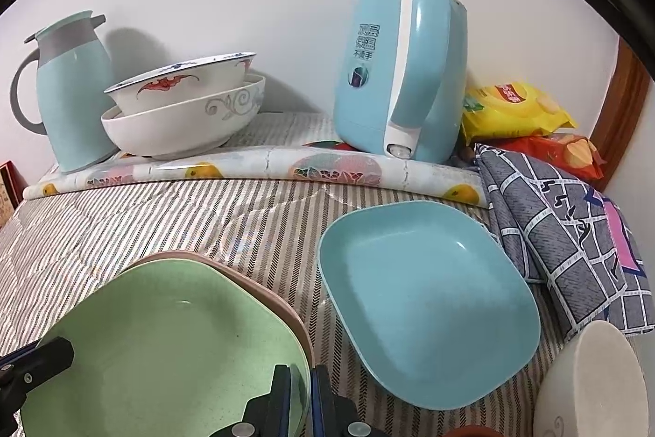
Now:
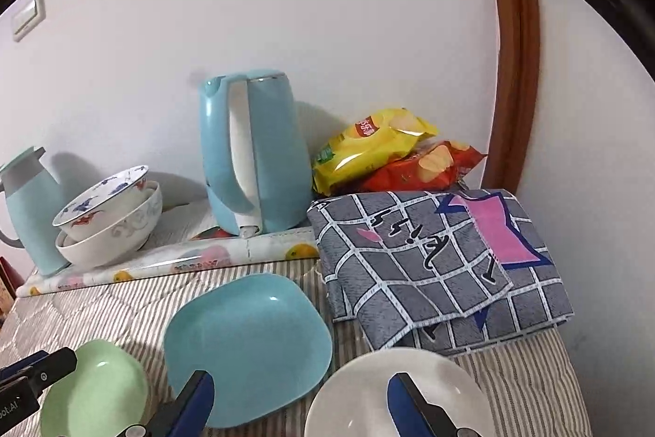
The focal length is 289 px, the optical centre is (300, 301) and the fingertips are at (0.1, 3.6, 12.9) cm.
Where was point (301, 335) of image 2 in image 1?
[499, 293]
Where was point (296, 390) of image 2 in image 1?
[513, 359]
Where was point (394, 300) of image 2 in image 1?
[594, 273]
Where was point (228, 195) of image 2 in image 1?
[418, 98]
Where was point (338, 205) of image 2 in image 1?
[514, 158]
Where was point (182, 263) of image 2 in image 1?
[308, 166]
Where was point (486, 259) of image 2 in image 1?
[612, 256]
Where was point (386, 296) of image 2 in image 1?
[588, 266]
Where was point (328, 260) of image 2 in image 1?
[511, 211]
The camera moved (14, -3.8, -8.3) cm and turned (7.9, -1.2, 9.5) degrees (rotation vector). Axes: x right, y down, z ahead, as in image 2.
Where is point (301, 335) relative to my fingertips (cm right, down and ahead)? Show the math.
In image 1: (499, 293)
Lens distortion: too large to triangulate
Estimated depth ≈ 25.6 cm
Right of the camera = (x − centre x) × depth ÷ focal length = (301 − 300) × 25.6 ÷ 289 = 0.1 cm
Down from the camera = (y − centre y) × depth ÷ focal length = (335 − 301) × 25.6 ÷ 289 = 3.0 cm
From the fingertips = (right, down, depth) − fingertips = (0.1, 3.0, 25.6) − (0.1, 3.6, 12.9) = (0.0, -0.6, 12.7) cm
Between the fingers? no
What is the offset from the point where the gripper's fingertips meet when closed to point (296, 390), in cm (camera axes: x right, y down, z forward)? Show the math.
In image 1: (513, 359)
Lens distortion: too large to triangulate
Estimated depth ≈ 21.5 cm
Right of the camera ≈ -0.3 cm
Down from the camera ≈ 6.9 cm
From the fingertips = (right, down, depth) − fingertips = (-0.3, 6.9, 21.5) − (0.1, 3.6, 12.9) = (-0.4, 3.3, 8.6) cm
Between the fingers? no
